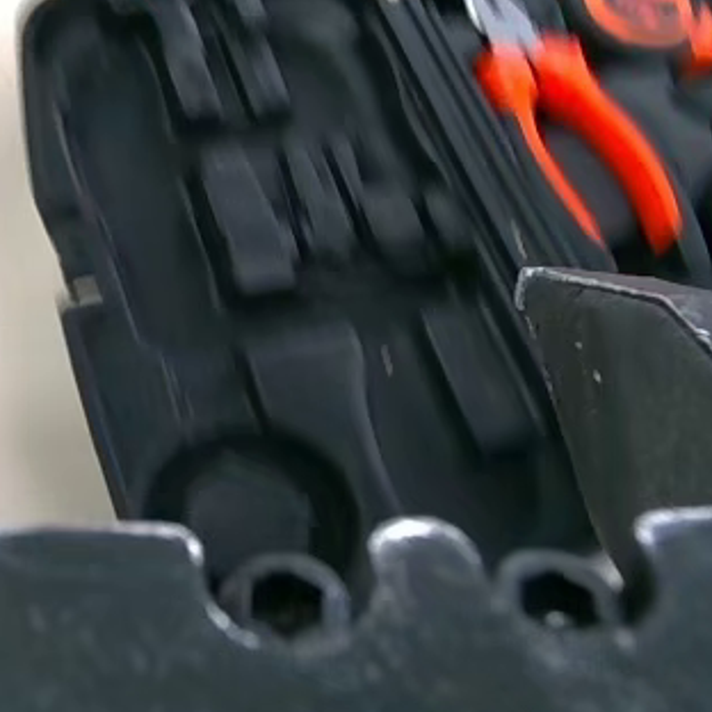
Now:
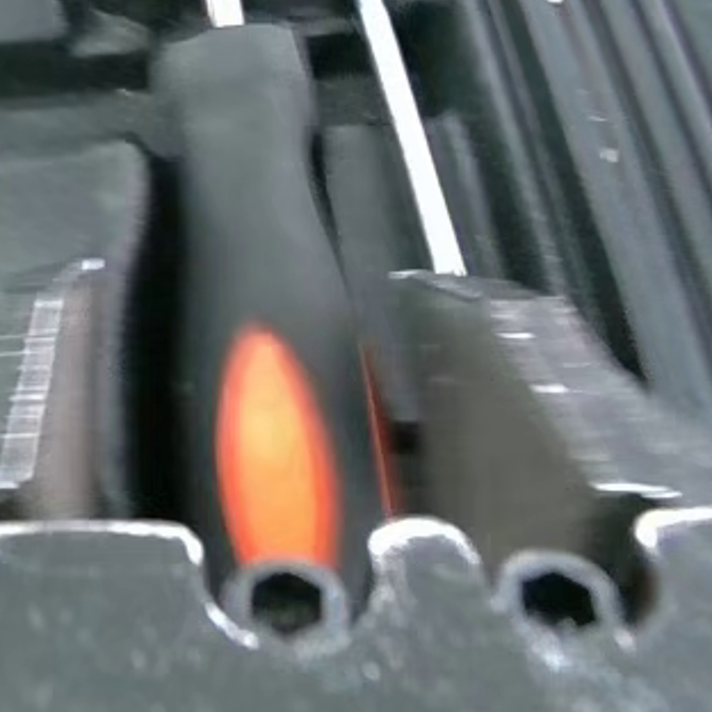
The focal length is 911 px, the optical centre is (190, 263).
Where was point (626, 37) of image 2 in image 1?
[555, 261]
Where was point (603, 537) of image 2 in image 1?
on the gripper
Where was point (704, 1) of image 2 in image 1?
[584, 240]
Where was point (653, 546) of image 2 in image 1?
on the gripper
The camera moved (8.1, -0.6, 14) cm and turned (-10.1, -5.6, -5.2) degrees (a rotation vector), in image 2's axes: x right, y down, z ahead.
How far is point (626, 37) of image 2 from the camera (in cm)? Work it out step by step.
Match in image 1: (555, 261)
Lens distortion: small
Without the rotation = (555, 261) rotated by (10.1, 5.6, 5.2) degrees = (675, 135)
Shift in y = 135 − 37 = 98 px
Pixels from centre = 135 − 263 = -128 px
Depth = (focal length × move down − pixels from centre × move ahead) / shift = (911 × (-0.6) − (-128) × 14) / 98 = (-546.6 − (-1792)) / 98 = 1245.4 / 98 = 12.7 cm
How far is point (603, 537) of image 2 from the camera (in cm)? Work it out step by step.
Match in image 1: it moves with the camera, so can't triangulate
Depth ≈ 5.7 cm
